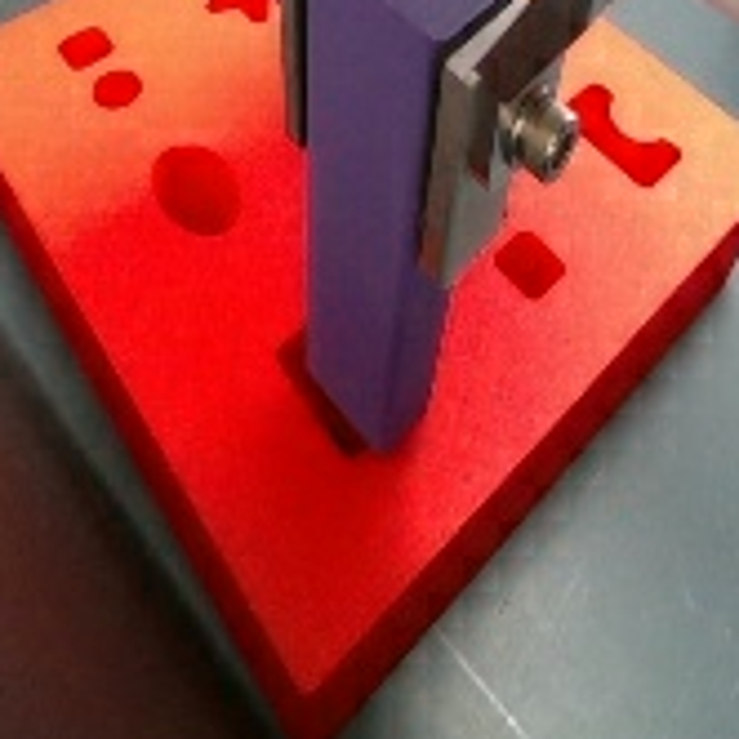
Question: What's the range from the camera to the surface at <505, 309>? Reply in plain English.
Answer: The surface at <505, 309> is at a depth of 21.9 cm.

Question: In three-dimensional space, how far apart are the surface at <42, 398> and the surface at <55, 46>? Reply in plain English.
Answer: A string stretched from the surface at <42, 398> to the surface at <55, 46> would measure 10.4 cm.

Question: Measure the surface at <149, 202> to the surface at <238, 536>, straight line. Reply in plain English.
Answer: A straight line from the surface at <149, 202> to the surface at <238, 536> would be 9.7 cm long.

